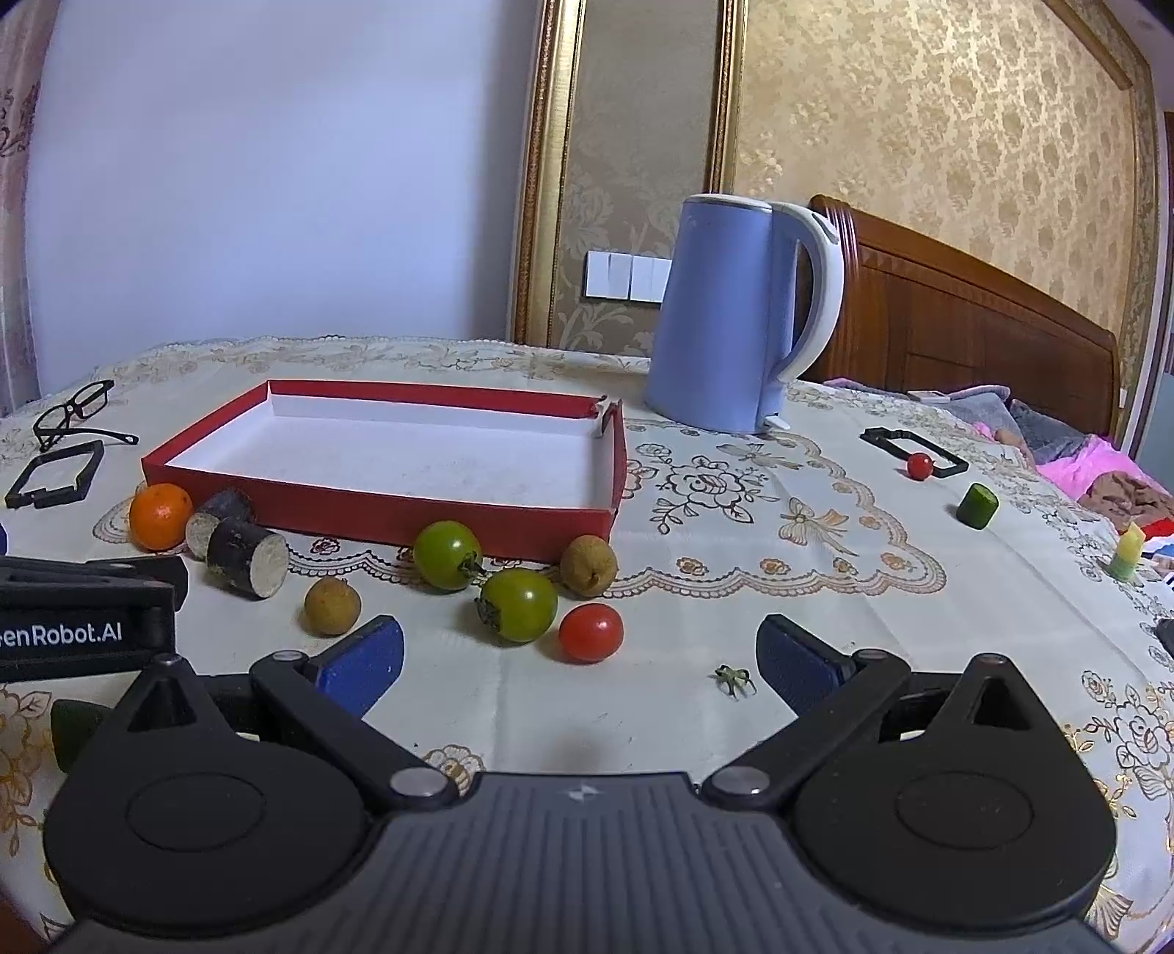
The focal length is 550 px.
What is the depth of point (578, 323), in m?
1.006
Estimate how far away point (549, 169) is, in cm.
85.4
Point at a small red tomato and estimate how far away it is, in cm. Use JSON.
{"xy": [919, 464], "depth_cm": 45.9}
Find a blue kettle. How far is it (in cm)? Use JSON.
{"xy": [723, 315], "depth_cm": 47.9}
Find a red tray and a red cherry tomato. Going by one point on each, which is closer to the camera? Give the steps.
Red tray: pixel (412, 517), depth ≈ 28.0 cm
Red cherry tomato: pixel (591, 632), depth ≈ 22.4 cm
Comparison: 22.4 < 28.0
Answer: red cherry tomato
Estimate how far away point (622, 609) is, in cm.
26.6
